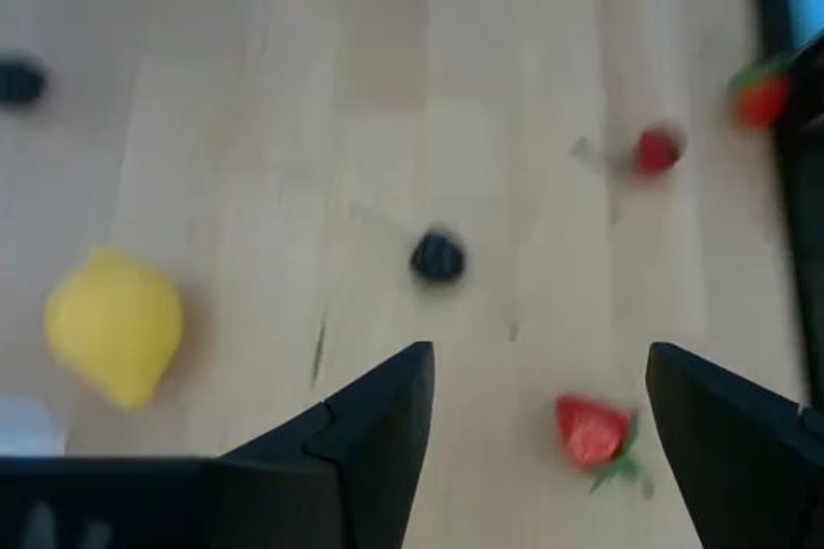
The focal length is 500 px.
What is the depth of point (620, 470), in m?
0.219
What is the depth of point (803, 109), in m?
0.252
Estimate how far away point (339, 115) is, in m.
0.241
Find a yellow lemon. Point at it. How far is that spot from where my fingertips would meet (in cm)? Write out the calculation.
Where the fingertips would meet: at (529, 365), depth: about 11.0 cm
Yellow lemon: at (115, 321), depth: about 17.5 cm
Forward = object depth - fingertip depth = 17.5 - 11.0 = 6.5 cm
Right of the fingertips: about -14.2 cm
Down from the fingertips: about -0.4 cm
Total distance = sqrt(forward^2 + right^2 + down^2) = sqrt(6.5^2 + (-14.2)^2 + (-0.4)^2) = 15.6 cm
